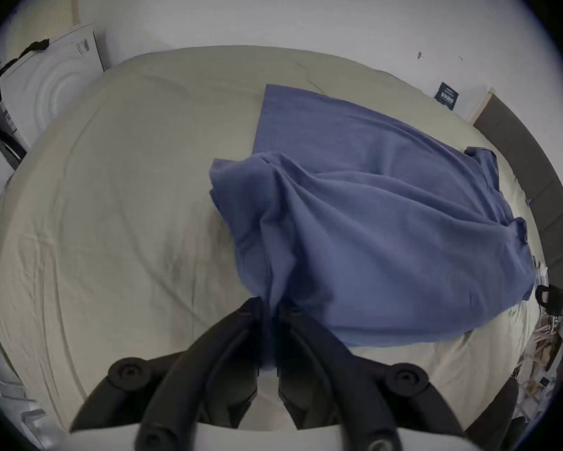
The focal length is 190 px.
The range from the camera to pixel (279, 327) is 88 mm.
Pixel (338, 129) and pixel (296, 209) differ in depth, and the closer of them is pixel (296, 209).
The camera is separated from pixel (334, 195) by 139 mm.
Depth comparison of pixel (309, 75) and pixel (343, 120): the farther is pixel (309, 75).
